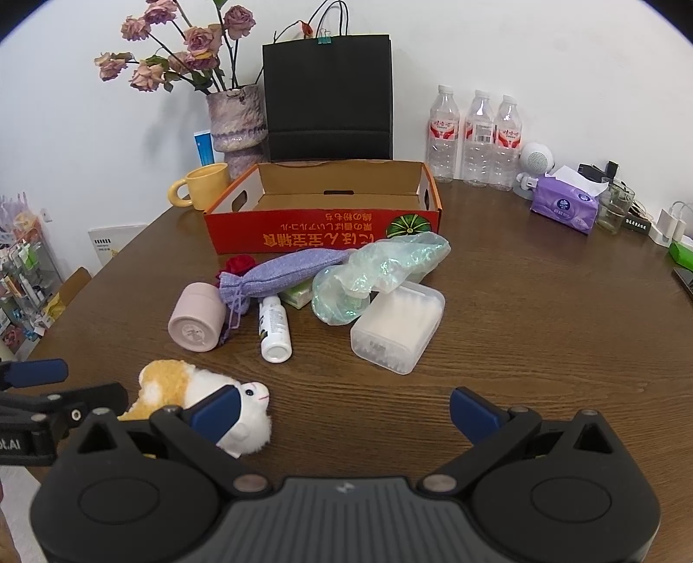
**Question:** which one closer to camera, the surface at (117, 388) or the surface at (217, 209)? Reply in plain English.
**Answer:** Should be the surface at (117, 388).

**Question:** From the camera, how far is the surface at (250, 438)? Roughly is fine. Reply in plain English.
**Answer:** The camera is 21 centimeters from the surface at (250, 438).

**Question:** Which is nearer in depth, the surface at (225, 210) or the surface at (321, 347)? Reply in plain English.
**Answer:** I'd say the surface at (321, 347).

**Question:** Give me the depth of the surface at (384, 196). Roughly is fine. Reply in plain English.
**Answer:** I'd estimate 59 centimeters.

